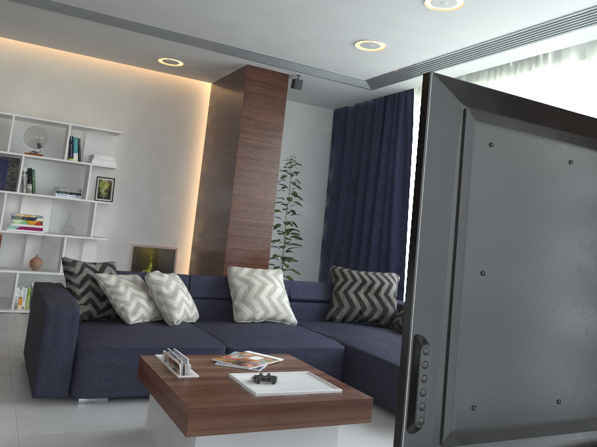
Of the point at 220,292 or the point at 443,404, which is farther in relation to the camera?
the point at 220,292

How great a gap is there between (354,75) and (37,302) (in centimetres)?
344

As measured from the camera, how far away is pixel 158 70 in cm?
607

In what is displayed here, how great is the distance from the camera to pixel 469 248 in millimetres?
938

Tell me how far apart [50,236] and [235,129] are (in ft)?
7.01

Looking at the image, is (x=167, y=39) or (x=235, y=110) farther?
(x=235, y=110)

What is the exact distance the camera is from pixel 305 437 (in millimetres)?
2478

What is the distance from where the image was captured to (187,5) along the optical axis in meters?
4.09

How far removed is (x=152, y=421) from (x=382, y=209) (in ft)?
12.4

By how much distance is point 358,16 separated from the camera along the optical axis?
395 centimetres

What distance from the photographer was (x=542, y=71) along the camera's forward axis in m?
4.41

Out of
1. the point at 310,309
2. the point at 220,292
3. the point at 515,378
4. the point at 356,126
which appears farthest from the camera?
the point at 356,126

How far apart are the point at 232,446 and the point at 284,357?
835mm

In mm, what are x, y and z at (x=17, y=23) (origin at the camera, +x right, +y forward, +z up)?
(-2449, 4921, 1741)

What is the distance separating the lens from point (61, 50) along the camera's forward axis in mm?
5766

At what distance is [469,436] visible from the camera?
95 centimetres

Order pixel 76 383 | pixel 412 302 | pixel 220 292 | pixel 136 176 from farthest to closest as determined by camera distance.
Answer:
pixel 136 176 → pixel 220 292 → pixel 76 383 → pixel 412 302

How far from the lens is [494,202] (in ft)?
3.16

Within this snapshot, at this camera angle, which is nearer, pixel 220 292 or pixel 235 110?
pixel 220 292

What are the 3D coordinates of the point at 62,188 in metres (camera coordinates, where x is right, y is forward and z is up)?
(-2.28, 5.60, 0.34)

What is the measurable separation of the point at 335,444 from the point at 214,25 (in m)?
3.25

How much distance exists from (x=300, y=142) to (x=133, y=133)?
1.96 meters

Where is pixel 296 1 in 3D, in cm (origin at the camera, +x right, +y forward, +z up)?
(-1, 381, 151)
